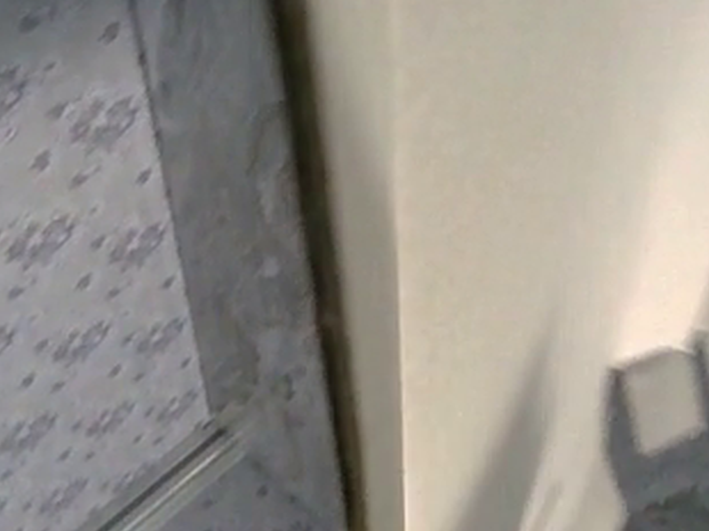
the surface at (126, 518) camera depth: 85.1 cm
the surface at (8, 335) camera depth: 60.9 cm
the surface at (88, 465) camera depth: 77.5 cm
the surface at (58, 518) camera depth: 78.8 cm
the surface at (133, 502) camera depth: 85.4 cm
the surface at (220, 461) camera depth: 90.1 cm
